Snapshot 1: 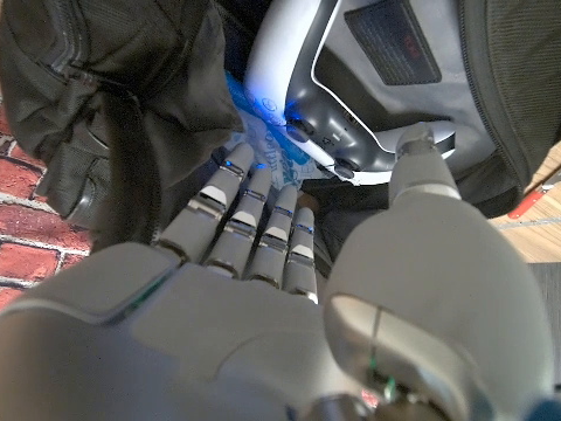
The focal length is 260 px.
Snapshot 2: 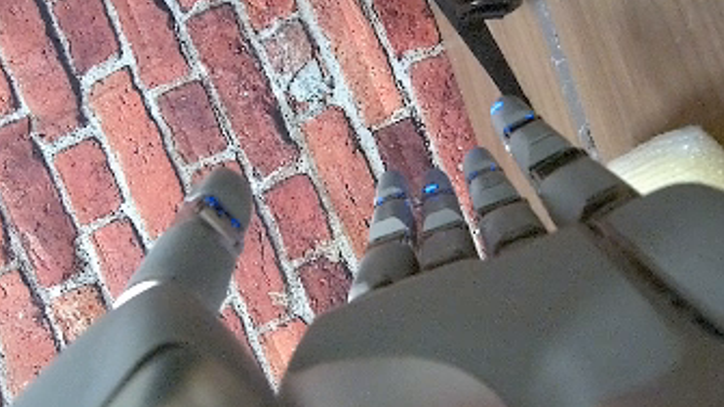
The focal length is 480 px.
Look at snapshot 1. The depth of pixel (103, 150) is 20 centimetres.
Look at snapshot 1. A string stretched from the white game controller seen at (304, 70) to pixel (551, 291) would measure 195 centimetres.
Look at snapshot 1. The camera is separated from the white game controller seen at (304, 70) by 15 centimetres.
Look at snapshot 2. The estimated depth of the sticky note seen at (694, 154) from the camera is 16 centimetres.
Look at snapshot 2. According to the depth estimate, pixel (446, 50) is 54 centimetres from the camera.
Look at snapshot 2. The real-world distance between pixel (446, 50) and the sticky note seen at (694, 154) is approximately 41 centimetres.
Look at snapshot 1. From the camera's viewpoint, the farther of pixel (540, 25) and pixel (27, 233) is pixel (27, 233).
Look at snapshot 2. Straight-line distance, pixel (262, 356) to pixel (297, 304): 7 centimetres.
